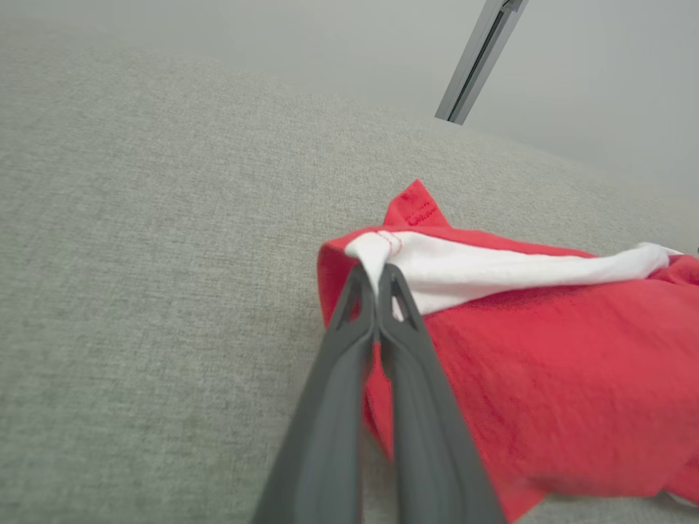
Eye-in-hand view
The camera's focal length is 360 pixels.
### Quick one: depth of pixel 459,163?
(A) 62cm
(B) 135cm
(C) 29cm
(D) 13cm
(C) 29cm

### From this vantage point, how far off is pixel 218,461?
(A) 19cm
(B) 4cm
(C) 7cm
(D) 12cm
(D) 12cm

### Where along the depth axis is pixel 542,348, counting from the camera?
(A) 22cm
(B) 6cm
(C) 3cm
(D) 12cm
(D) 12cm

### Need to know the nearer one: pixel 158,285 or pixel 491,33.
(A) pixel 491,33
(B) pixel 158,285
(B) pixel 158,285

### Check which of pixel 480,41 and pixel 207,78 is farther from the camera.
(A) pixel 207,78
(B) pixel 480,41
(B) pixel 480,41

### Let me check the distance from pixel 218,461 to pixel 158,285.
(A) 42cm
(B) 7cm
(C) 13cm
(D) 23cm
(B) 7cm

